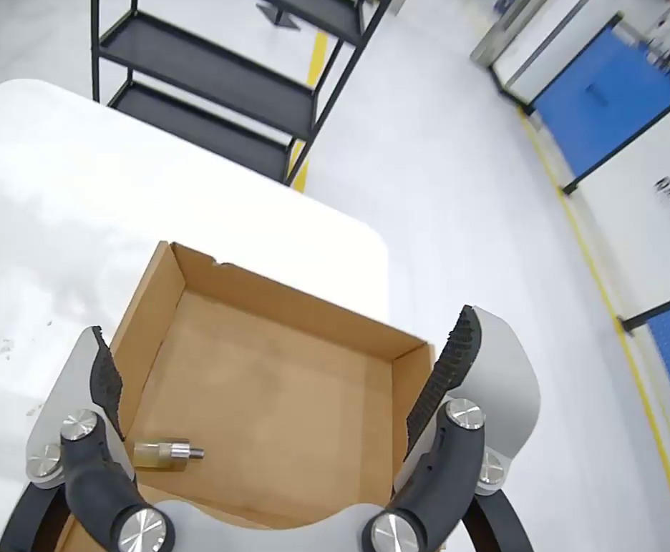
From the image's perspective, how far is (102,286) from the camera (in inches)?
12.78

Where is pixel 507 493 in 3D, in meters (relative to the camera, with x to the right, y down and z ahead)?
(0.622, 0.798, 1.260)

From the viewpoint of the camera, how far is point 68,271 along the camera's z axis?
0.32 meters

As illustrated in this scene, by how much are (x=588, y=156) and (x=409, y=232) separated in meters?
2.47

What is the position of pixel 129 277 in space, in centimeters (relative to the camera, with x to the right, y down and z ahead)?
(-22.4, 0.4, 34.4)

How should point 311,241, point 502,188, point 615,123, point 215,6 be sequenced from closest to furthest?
point 311,241 < point 215,6 < point 502,188 < point 615,123

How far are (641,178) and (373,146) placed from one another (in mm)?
2162

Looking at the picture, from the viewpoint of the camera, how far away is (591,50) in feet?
12.08

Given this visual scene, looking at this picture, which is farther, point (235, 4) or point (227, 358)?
point (235, 4)

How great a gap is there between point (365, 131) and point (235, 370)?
2127mm

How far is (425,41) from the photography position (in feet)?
12.73

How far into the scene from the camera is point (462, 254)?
1.96m

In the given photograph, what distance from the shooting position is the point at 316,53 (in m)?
2.49

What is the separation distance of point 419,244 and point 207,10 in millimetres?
1980

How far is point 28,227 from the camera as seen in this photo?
32.0 cm

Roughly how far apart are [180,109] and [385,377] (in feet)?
4.51

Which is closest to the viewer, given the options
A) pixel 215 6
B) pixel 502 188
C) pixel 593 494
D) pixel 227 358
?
pixel 227 358

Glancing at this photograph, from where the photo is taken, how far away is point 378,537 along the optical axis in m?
0.06

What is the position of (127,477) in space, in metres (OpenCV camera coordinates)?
(-0.046, 0.045, 0.067)

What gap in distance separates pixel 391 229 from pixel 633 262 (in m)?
2.02

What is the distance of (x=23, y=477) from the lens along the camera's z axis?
0.21 meters

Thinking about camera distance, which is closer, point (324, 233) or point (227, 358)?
point (227, 358)

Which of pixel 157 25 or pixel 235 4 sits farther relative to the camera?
pixel 235 4
